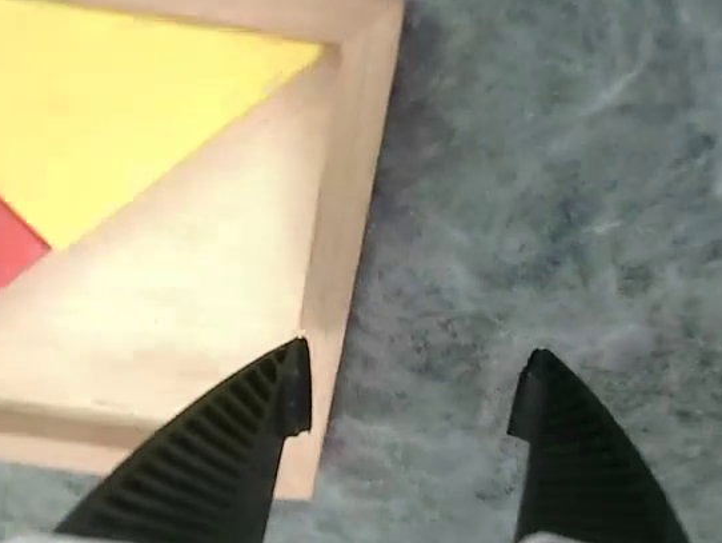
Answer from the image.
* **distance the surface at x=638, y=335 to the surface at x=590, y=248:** 2.7 cm
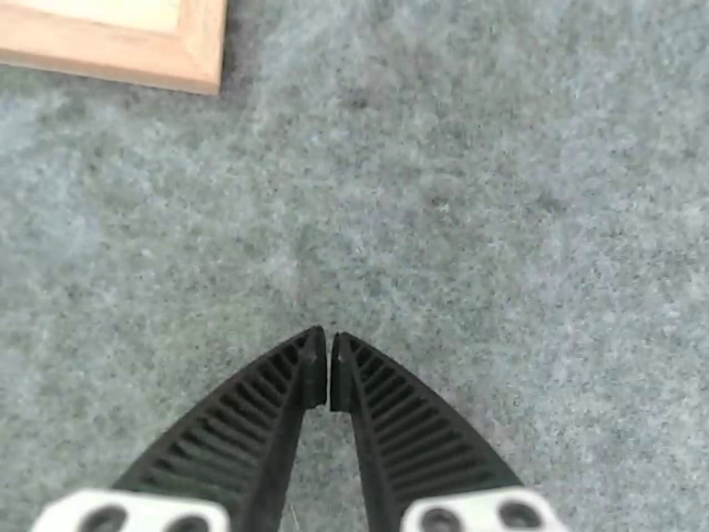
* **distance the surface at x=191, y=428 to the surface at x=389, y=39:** 11.1 cm
